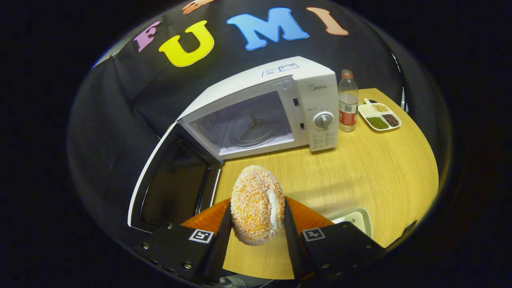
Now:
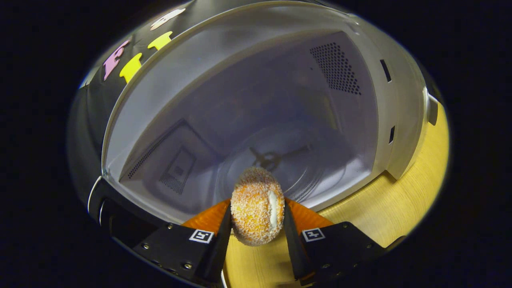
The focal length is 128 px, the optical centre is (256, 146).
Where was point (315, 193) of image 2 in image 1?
[268, 140]
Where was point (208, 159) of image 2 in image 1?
[225, 116]
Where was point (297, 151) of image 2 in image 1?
[272, 121]
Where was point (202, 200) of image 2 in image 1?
[219, 138]
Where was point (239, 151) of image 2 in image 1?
[245, 115]
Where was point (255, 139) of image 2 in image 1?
[256, 109]
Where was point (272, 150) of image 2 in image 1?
[262, 118]
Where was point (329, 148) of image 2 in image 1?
[286, 124]
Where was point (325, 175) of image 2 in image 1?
[276, 135]
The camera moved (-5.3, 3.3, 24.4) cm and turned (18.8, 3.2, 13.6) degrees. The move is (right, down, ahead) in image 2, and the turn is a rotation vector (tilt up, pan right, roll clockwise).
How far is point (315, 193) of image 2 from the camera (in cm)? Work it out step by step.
Same point in image 1: (268, 140)
Lens distortion: too large to triangulate
Depth ≈ 14.7 cm
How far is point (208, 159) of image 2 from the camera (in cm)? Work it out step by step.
Same point in image 1: (225, 116)
Lens distortion: too large to triangulate
Depth ≈ 34.5 cm
